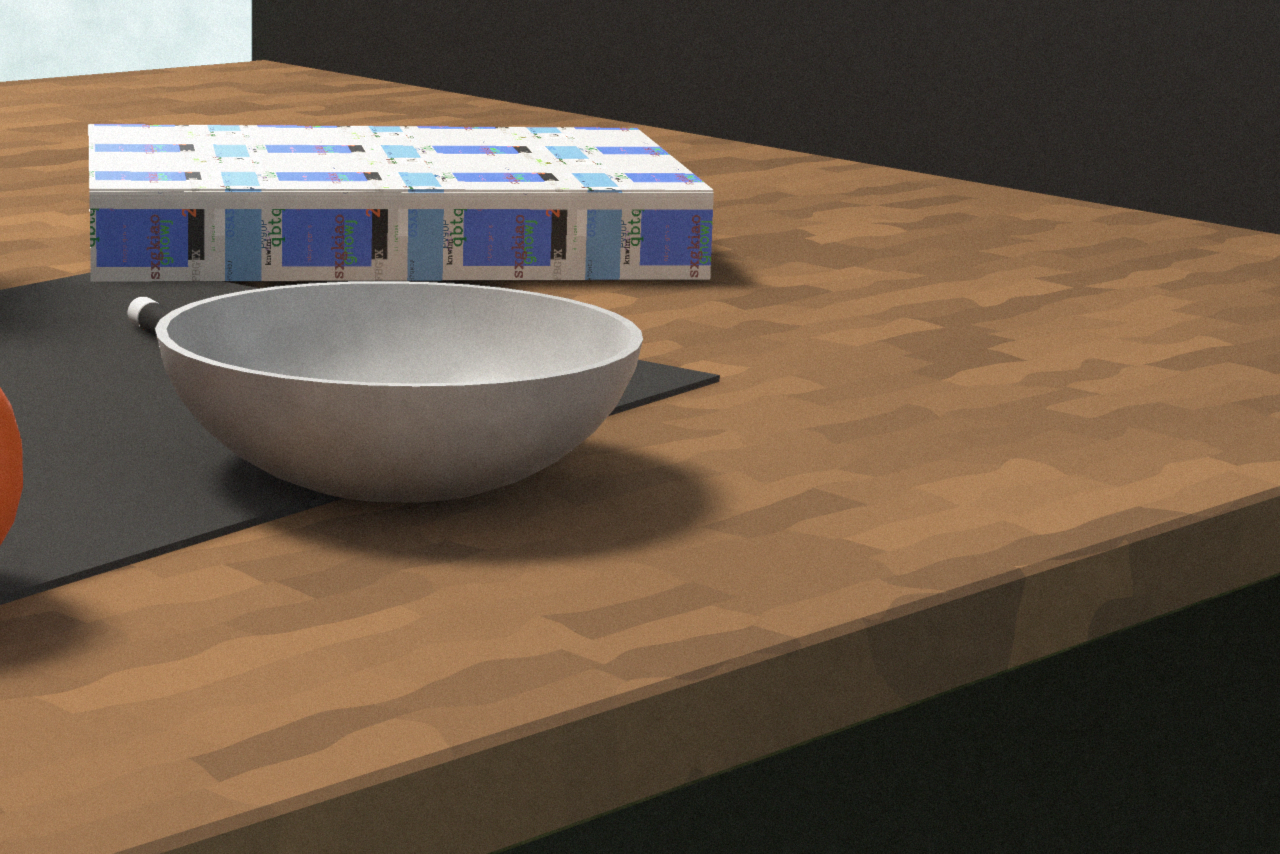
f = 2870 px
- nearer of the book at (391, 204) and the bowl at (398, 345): bowl
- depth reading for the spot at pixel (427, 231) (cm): 106
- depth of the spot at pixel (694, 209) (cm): 107
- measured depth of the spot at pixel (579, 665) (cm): 65
